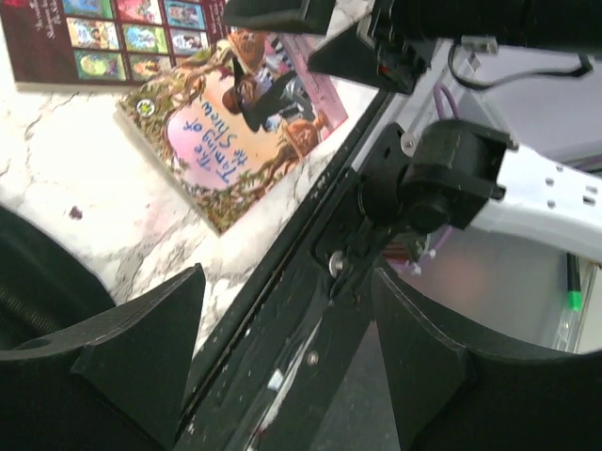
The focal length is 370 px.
| range to the dark red book seen at (104,43) | 273 mm |
| range to the black rail seen at (310,310) | 367 mm |
| range to pixel (164,54) | 296 mm |
| range to pixel (203,111) | 302 mm |
